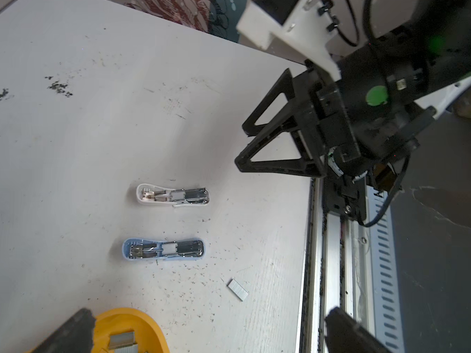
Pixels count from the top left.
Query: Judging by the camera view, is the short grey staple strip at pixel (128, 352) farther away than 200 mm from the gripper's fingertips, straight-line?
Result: Yes
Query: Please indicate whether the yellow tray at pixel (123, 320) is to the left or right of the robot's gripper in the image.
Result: Left
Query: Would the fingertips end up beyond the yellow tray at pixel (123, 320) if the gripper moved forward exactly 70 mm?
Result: No
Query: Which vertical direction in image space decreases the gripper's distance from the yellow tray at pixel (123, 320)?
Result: Down
